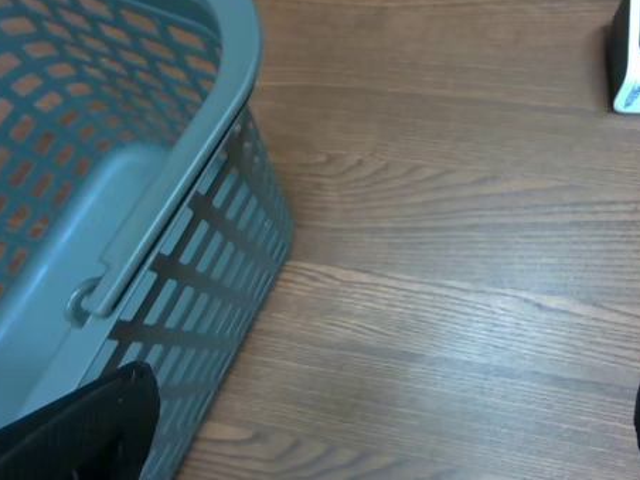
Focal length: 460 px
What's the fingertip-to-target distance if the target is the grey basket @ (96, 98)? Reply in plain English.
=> That's about 44.7 cm.
